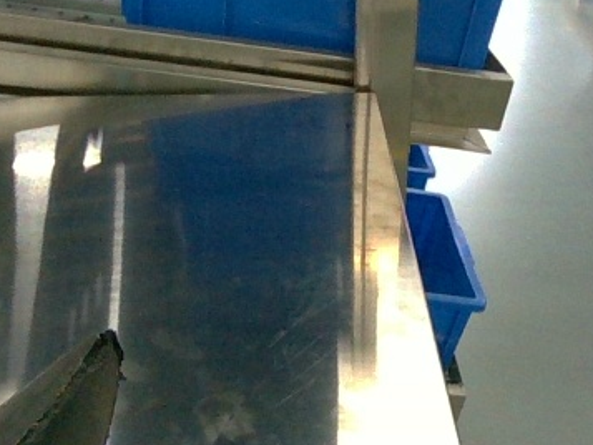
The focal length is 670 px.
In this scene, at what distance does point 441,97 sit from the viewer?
809 mm

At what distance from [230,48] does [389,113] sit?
20.1 centimetres

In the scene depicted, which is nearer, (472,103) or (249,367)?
(249,367)

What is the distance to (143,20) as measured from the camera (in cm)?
81.8

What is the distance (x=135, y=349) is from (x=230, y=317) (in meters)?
0.060

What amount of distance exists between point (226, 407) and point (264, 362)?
0.039m

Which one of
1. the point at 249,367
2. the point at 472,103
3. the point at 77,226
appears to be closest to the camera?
the point at 249,367

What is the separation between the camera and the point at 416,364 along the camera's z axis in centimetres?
38.6

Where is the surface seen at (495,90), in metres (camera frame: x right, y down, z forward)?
(0.246, -0.164, 0.807)

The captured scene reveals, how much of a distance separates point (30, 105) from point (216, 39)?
0.722 feet

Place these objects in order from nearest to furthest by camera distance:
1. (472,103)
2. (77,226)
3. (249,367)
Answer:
(249,367) < (77,226) < (472,103)

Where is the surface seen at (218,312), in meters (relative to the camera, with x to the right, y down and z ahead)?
(-0.050, 0.058, 0.430)

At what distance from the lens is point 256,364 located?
0.388m

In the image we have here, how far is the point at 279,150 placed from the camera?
633 millimetres

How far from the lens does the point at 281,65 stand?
30.80 inches

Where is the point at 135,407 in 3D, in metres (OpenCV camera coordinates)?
(-0.086, 0.099, 0.363)

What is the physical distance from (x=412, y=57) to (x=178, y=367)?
1.536 ft

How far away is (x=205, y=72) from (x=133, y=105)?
0.312 feet

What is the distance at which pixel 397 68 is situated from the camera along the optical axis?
729 mm

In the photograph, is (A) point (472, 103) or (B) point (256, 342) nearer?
(B) point (256, 342)

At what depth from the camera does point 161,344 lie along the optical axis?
1.331ft

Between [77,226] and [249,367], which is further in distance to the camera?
[77,226]

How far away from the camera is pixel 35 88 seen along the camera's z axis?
0.780m
